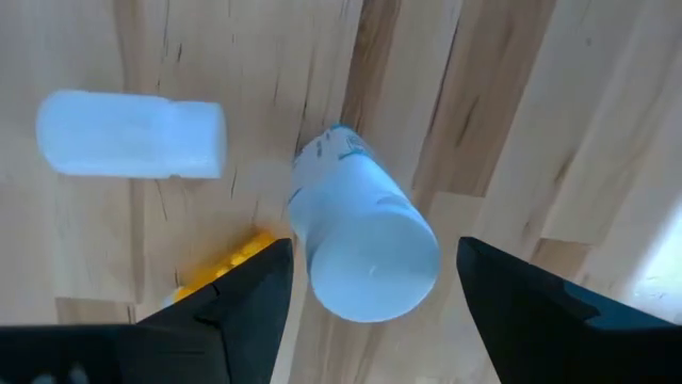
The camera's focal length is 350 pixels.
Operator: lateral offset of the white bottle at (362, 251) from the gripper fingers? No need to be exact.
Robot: Left 6 mm.
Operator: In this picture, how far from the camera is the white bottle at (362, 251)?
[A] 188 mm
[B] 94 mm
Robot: B
